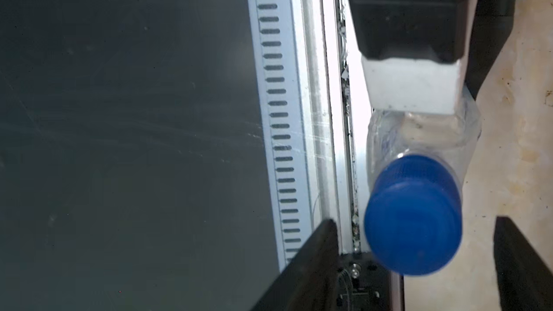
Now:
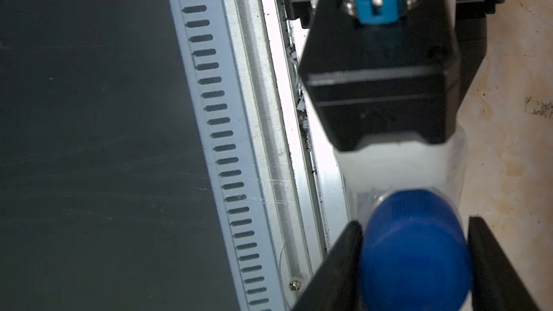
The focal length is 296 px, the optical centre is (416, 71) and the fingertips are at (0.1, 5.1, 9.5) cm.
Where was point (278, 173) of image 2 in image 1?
[320, 131]
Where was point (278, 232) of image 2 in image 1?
[315, 182]
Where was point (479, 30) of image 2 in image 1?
[506, 7]
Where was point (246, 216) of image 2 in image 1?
[290, 165]
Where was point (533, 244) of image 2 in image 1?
[540, 226]
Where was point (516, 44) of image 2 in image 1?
[542, 40]
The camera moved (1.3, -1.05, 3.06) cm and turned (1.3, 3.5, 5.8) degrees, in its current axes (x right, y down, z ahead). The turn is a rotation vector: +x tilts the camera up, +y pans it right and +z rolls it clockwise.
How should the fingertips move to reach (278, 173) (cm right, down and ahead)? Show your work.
In image 1: (320, 131)
Lens distortion: small
With the camera's turn undone = (320, 131) rotated by (-1.3, -3.5, -5.8) degrees = (306, 150)
Parallax in x = 306 − 278 = 28 px
Pixels from centre = 306 − 416 = -110 px
Depth = (focal length × move right − pixels from centre × move ahead) ÷ parallax = (296 × 1.3 − (-110) × 3.06) ÷ 28 = (384.8 − (-336.6)) ÷ 28 = 721.4 ÷ 28 = 25.8 cm
Right of the camera ≈ -12.1 cm
Down from the camera ≈ 8.3 cm
Offset = (right, down, depth) − fingertips = (-12.1, 8.3, 25.8) − (0.1, 5.1, 9.5) = (-12.2, 3.2, 16.3) cm
Is that point where the fingertips would close? no
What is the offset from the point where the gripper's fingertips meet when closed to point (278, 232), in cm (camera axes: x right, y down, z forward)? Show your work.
In image 1: (315, 182)
Lens distortion: small, but non-square pixels can throw off triangulation
Estimated depth ≈ 27.0 cm
Right of the camera ≈ -12.6 cm
Down from the camera ≈ 13.7 cm
Offset = (right, down, depth) − fingertips = (-12.6, 13.7, 27.0) − (0.1, 5.1, 9.5) = (-12.7, 8.6, 17.5) cm
Is that point where the fingertips would close? no
